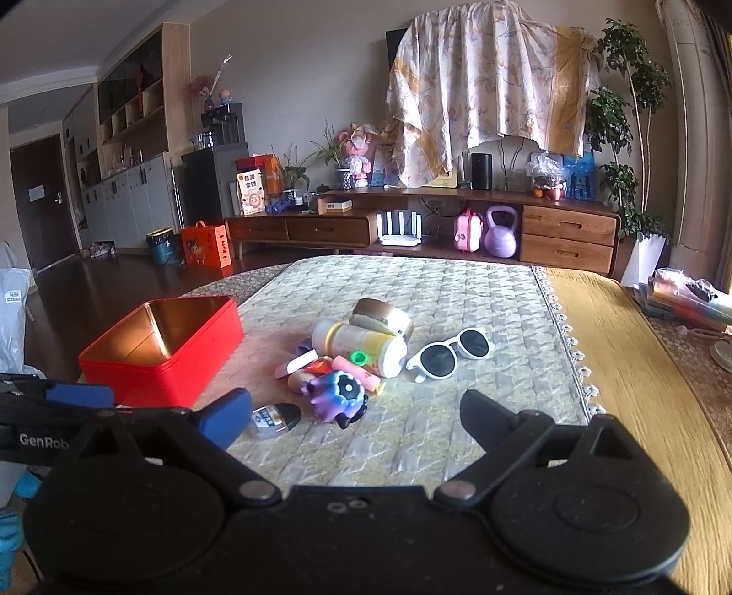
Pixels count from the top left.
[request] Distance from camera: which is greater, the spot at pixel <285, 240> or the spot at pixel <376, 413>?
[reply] spot at pixel <285, 240>
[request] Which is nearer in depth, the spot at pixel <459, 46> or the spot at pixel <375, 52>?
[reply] spot at pixel <459, 46>
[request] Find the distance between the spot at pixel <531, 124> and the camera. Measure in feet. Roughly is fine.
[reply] 5
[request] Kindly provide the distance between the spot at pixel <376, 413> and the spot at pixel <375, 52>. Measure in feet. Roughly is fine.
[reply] 7
